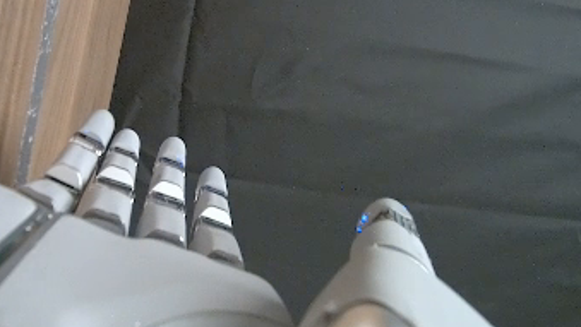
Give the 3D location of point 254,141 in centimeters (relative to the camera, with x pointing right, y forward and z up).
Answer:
(-5.4, 53.3, 2.9)

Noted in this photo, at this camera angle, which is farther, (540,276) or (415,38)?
(540,276)

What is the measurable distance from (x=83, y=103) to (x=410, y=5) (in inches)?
17.46

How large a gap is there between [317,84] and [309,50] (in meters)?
0.045

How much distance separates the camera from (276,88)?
0.529 metres

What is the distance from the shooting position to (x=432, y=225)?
2.043 feet

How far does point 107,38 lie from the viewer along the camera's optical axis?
0.375 meters

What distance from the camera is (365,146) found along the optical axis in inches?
22.64

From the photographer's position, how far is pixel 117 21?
1.336 ft

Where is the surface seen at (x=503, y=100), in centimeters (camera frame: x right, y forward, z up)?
(28.5, 61.4, 8.4)

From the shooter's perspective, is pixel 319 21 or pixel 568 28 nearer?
pixel 319 21

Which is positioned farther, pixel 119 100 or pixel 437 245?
pixel 437 245

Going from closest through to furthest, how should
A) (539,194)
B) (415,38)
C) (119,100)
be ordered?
(119,100) → (415,38) → (539,194)

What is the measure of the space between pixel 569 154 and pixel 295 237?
1.345 feet

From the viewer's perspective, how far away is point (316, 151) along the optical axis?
0.558 meters

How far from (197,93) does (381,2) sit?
271 mm

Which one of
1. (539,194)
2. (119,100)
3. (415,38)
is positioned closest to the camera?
(119,100)

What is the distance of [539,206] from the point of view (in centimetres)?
65.9

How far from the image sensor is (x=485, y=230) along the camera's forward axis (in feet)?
2.116

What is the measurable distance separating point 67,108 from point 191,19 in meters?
0.251

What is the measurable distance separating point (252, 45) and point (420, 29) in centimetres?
23.0

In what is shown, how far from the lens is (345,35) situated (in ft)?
1.778

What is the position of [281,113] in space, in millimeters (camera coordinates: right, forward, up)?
(-16, 537, 64)
